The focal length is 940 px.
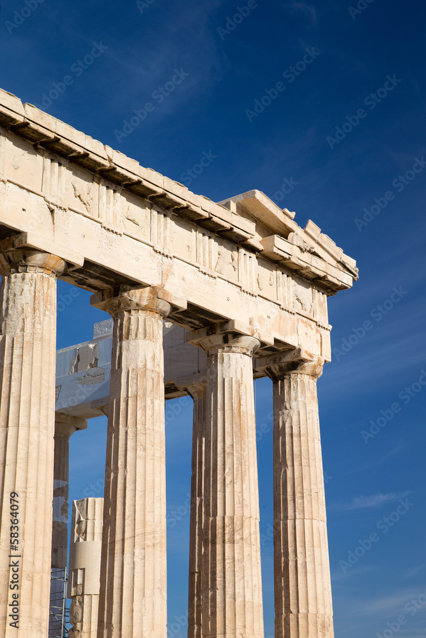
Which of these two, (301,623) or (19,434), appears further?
(301,623)

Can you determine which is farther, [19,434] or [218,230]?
[218,230]

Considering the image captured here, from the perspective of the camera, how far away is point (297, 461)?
125 ft

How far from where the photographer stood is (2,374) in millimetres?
27953

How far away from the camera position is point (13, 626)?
25266 millimetres

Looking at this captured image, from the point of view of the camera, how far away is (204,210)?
34812mm

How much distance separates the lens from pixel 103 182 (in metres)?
32.0

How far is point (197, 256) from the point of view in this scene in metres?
35.2

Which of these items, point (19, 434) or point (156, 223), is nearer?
point (19, 434)

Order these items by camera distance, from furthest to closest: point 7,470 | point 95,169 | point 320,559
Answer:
point 320,559 > point 95,169 > point 7,470

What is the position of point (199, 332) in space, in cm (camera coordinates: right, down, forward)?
(-53, 54, 3691)

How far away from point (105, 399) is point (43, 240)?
16.8 m

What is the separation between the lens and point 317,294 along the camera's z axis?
136 ft

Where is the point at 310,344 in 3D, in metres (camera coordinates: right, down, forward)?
(4.13, 1.07, 39.91)

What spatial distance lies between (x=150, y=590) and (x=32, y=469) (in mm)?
5841

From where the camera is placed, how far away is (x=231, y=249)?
37.0 meters

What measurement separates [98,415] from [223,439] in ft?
44.6

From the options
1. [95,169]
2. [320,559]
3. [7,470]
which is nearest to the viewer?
[7,470]

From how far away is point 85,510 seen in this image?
151 ft

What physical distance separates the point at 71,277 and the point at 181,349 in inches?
473

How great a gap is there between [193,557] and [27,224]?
1679 centimetres

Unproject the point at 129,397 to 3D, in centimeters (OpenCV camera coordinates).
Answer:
(-280, 266, 3164)

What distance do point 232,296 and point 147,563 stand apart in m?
11.2
